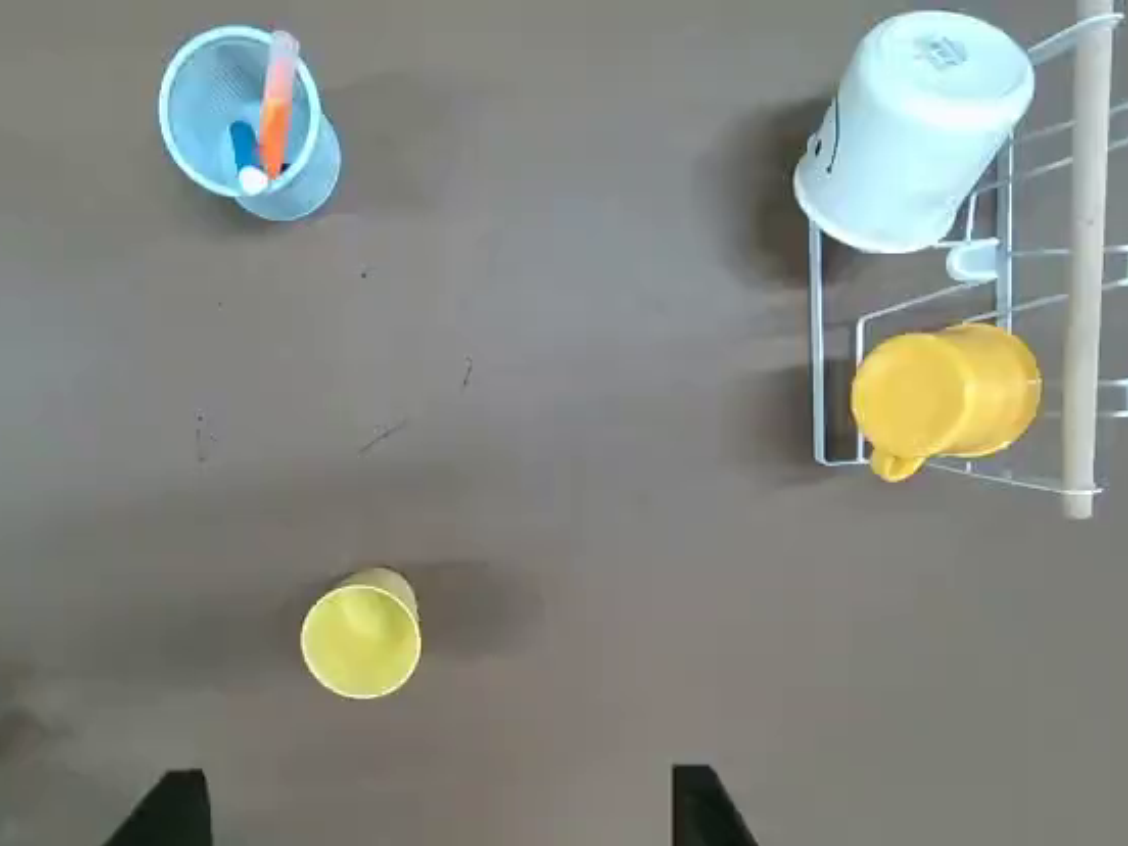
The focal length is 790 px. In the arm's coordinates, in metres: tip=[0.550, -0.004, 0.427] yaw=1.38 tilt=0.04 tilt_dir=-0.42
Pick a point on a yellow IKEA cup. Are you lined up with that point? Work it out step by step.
Yellow IKEA cup: at (959, 389)
Going straight down, the gripper lands at: (486, 480)
Error right in the picture ≈ 0.242 m
Error up in the picture ≈ 0.068 m
Picture right, in the arm's axes = (cos(yaw), sin(yaw)) = (cos(1.38), sin(1.38)) = (0.190, 0.982)
Picture up, in the arm's axes = (-sin(yaw), cos(yaw)) = (-0.982, 0.190)
Move = error right · picture right + error up · picture up = 0.242 · (0.190, 0.982) + 0.068 · (-0.982, 0.190) = (-0.021, 0.251) m
New position = tip + move = (0.550, -0.004) + (-0.021, 0.251) = (0.529, 0.247) m
Distance to move = √((-0.021)² + 0.251²) = 0.252 m
Lined up (within 0.02 m)? 0.252 ≥ 0.02, so no
